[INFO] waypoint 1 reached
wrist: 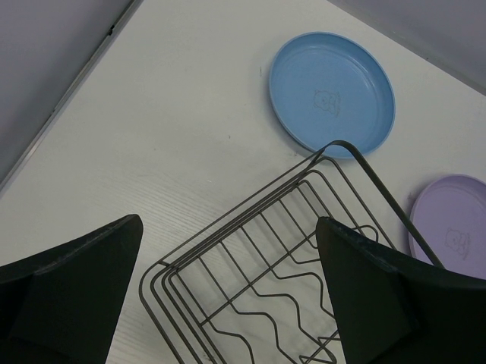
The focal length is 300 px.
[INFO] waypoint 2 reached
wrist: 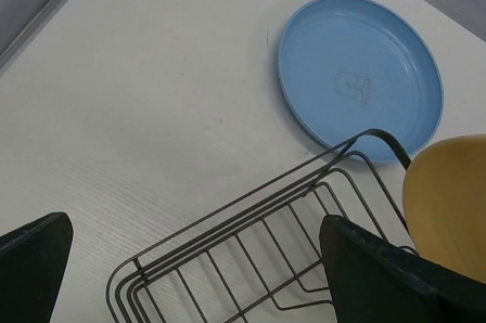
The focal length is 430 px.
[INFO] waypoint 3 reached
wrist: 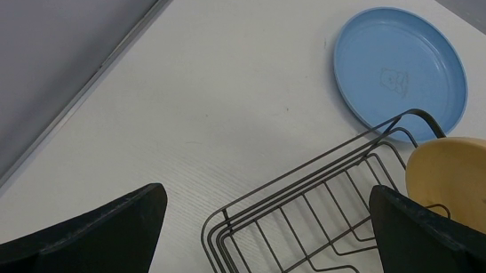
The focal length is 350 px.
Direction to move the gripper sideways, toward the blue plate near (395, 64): right.
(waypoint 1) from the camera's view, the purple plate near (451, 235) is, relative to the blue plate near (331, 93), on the right.
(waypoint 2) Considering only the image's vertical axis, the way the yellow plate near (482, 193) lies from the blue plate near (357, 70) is down.
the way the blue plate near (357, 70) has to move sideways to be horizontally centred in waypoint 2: left.
